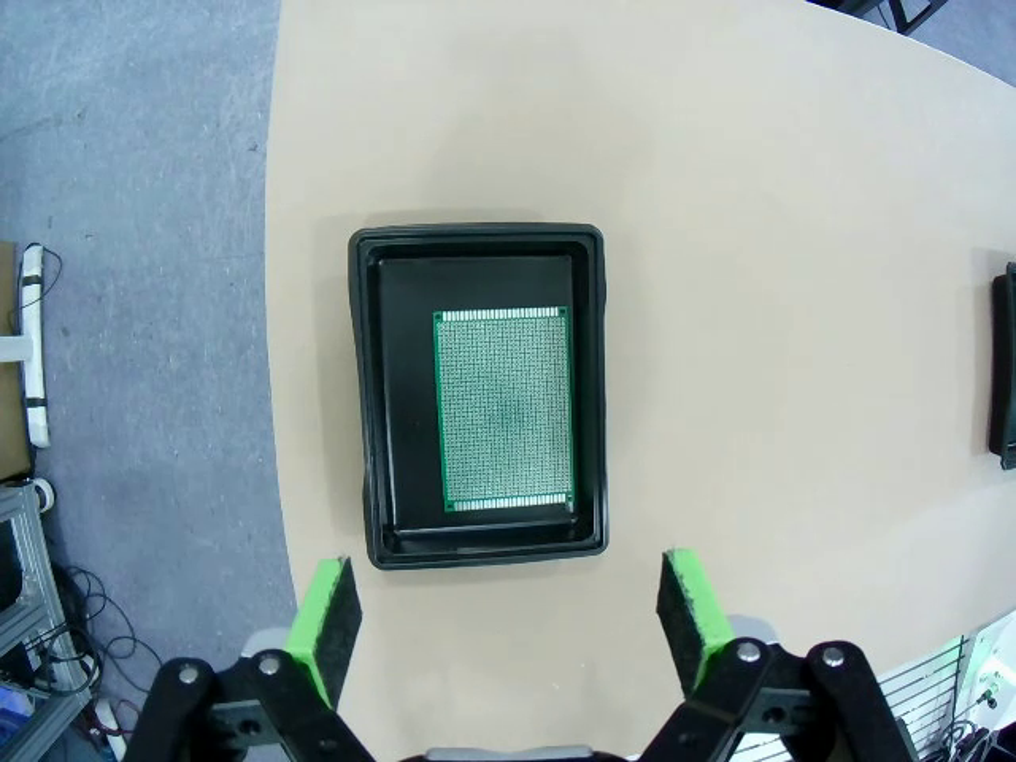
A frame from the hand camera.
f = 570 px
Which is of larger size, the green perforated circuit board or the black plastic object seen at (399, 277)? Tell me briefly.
Going with the black plastic object.
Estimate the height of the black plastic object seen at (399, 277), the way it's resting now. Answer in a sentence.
It stands 3.2 cm high.
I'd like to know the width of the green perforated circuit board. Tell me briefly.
Probably around 7.9 cm.
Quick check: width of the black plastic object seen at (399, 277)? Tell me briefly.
Roughly 13.4 cm.
